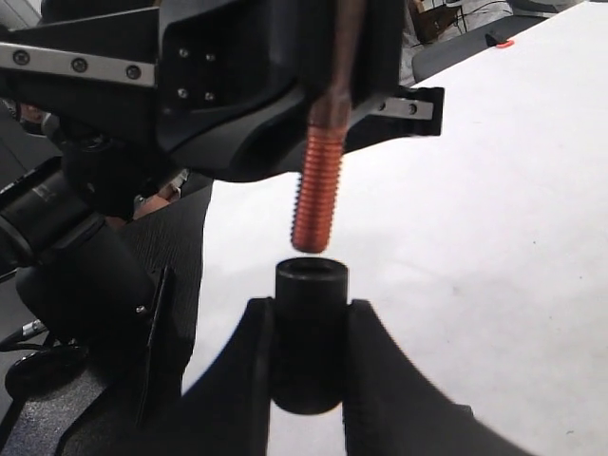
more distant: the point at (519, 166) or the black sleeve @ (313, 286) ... point at (519, 166)
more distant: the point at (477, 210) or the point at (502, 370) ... point at (477, 210)
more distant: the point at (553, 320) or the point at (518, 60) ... point at (518, 60)
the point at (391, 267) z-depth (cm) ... 36.2
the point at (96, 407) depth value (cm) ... 37.1
